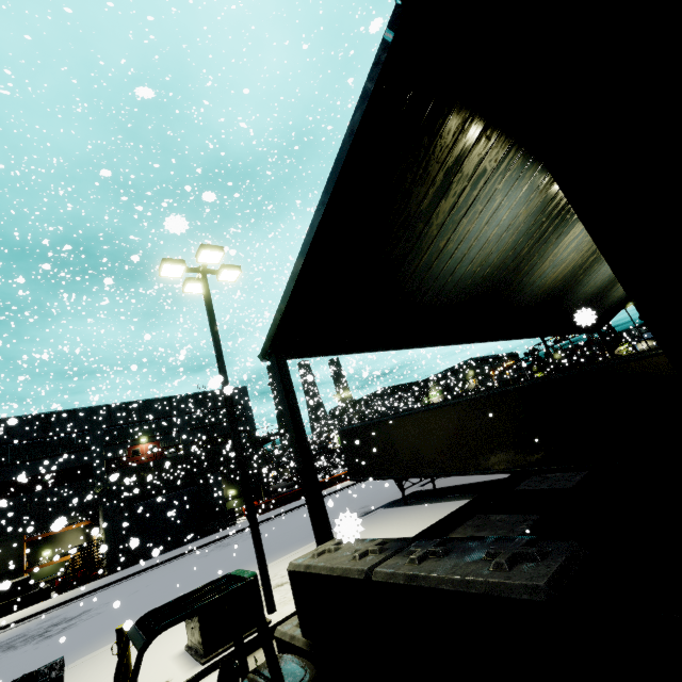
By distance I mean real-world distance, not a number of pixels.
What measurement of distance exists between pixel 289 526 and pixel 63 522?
20.8 metres

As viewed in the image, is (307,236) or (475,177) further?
(475,177)

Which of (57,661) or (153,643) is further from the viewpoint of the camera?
(153,643)

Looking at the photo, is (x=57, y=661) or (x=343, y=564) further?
(x=343, y=564)

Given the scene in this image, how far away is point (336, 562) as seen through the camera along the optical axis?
4.38m

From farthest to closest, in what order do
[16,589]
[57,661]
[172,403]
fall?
[172,403] → [16,589] → [57,661]

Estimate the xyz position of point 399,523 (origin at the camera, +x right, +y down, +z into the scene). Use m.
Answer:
(2.15, 6.76, 12.62)

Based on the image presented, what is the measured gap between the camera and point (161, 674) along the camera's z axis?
22.6 feet

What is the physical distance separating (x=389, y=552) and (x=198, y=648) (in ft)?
19.7

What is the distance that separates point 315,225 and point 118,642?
8.65m

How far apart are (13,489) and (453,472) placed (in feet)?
113

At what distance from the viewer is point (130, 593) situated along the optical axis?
683 inches

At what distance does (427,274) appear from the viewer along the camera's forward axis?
806 centimetres

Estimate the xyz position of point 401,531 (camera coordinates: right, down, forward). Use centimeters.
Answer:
(204, 643, 1153)

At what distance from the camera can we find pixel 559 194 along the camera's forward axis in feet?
28.0

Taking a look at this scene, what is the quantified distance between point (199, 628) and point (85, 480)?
3386 centimetres

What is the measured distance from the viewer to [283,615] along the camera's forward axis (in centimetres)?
781

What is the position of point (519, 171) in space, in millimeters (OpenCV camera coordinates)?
(3734, -3555, 7133)

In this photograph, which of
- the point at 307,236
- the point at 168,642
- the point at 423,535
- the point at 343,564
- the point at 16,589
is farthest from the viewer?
the point at 16,589

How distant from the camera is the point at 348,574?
12.9 ft

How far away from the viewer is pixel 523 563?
2.76 meters

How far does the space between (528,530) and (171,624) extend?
9787 millimetres

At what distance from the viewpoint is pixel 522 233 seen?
29.4ft
